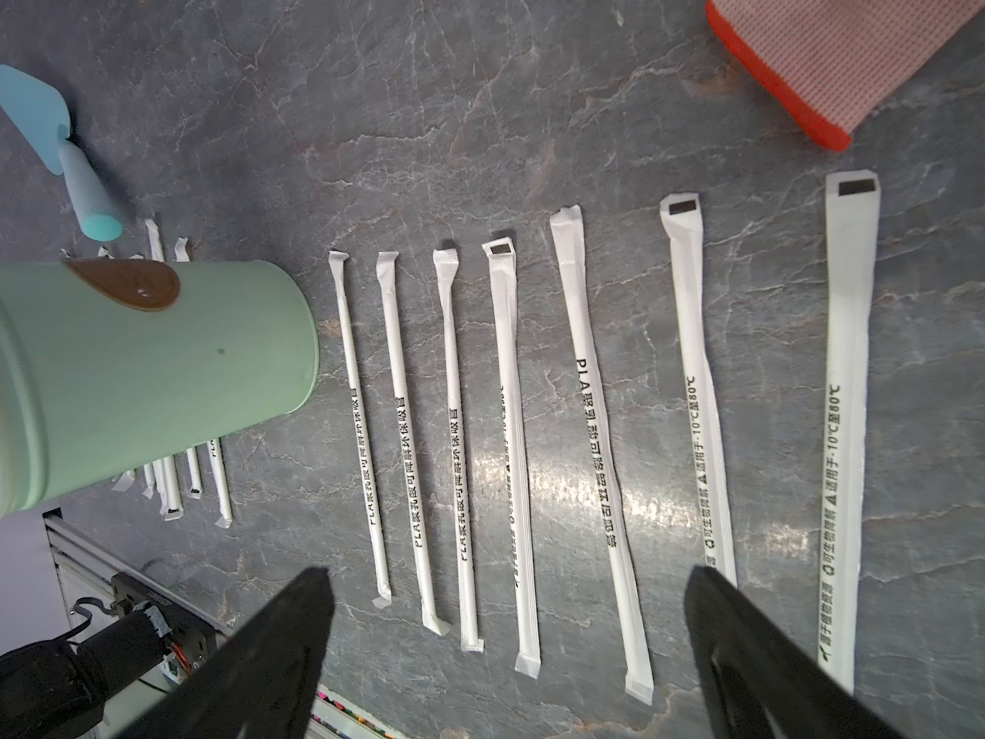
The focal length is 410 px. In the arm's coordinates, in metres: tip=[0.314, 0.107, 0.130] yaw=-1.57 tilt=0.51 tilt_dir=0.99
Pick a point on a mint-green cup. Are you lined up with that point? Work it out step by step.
Mint-green cup: pixel (64, 386)
Where the gripper would land: (609, 430)
Error right in the picture ≈ -0.202 m
Error up in the picture ≈ 0.022 m
Picture right, in the arm's axes = (cos(yaw), sin(yaw)) = (cos(-1.57), sin(-1.57)) = (0.001, -1.000)
Picture up, in the arm's axes = (-sin(yaw), cos(yaw)) = (1.000, 0.001)
Move = error right × picture right + error up × picture up = -0.202 × (0.001, -1.000) + 0.022 × (1.000, 0.001) = (0.022, 0.202) m
New position = tip + move = (0.314, 0.107) + (0.022, 0.202) = (0.336, 0.309) m
Distance to move = √(0.022² + 0.202²) = 0.203 m
Lined up (within 0.02 m)? 0.203 ≥ 0.02, so no
